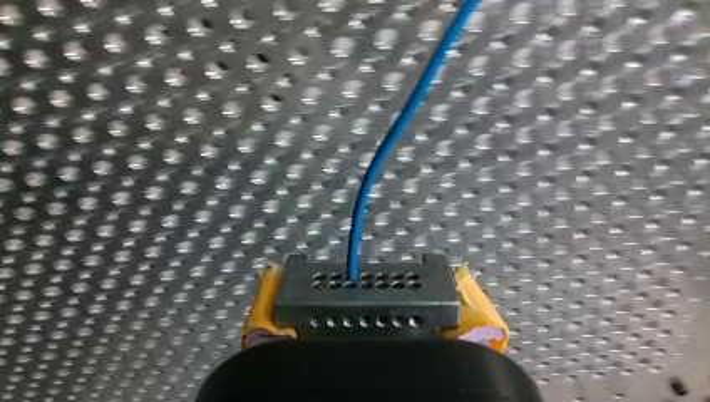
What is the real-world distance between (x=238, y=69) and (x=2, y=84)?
0.376 feet

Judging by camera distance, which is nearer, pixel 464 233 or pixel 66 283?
pixel 464 233

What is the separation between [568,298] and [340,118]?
191 mm

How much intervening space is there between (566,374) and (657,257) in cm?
11.8

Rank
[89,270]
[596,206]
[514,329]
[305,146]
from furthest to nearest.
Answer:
1. [514,329]
2. [89,270]
3. [596,206]
4. [305,146]

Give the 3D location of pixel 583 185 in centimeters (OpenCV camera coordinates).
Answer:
(12.1, -1.6, 27.2)

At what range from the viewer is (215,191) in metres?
0.28

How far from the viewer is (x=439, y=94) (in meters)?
0.24

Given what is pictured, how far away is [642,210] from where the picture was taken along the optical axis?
28.2 centimetres

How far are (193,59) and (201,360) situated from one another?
0.23 m

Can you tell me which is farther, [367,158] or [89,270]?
[89,270]

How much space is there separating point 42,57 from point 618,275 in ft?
1.10

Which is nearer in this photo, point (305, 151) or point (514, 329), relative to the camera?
point (305, 151)

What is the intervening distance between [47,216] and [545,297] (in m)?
0.30

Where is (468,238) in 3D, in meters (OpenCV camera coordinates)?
(0.065, 0.014, 0.295)

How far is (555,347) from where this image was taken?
0.35m

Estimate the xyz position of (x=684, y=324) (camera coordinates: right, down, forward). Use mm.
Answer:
(218, 73, 337)

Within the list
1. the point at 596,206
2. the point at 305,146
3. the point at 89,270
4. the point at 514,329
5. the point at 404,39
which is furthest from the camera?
the point at 514,329

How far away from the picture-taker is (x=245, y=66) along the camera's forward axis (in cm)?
23.4

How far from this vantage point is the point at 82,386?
38.8cm

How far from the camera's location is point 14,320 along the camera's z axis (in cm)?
34.2

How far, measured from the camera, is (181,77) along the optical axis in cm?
23.8

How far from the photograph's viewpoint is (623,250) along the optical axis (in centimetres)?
29.9
